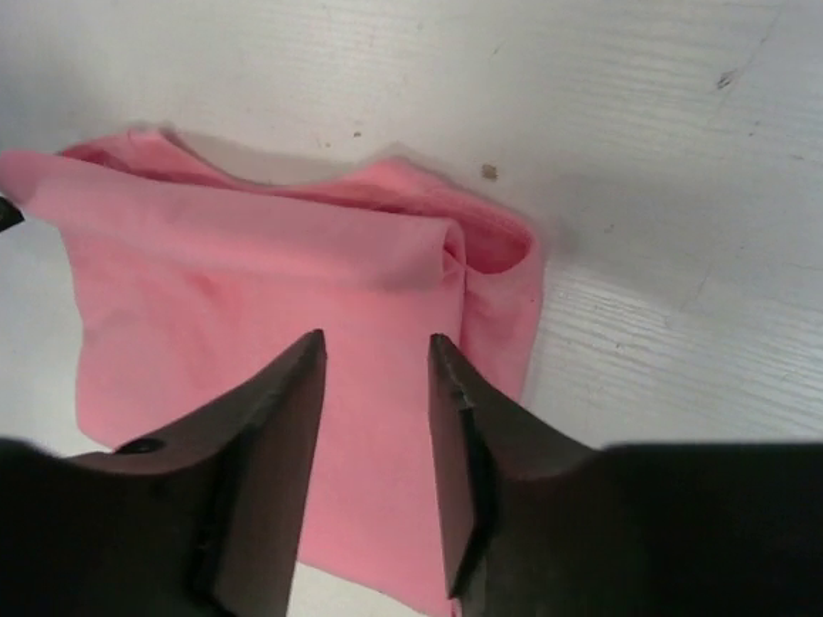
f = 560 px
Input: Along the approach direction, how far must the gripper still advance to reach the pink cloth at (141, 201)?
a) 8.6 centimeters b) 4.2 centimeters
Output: a
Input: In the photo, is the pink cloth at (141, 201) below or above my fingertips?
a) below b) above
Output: b
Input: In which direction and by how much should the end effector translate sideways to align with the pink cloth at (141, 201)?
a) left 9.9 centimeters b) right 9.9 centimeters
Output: a
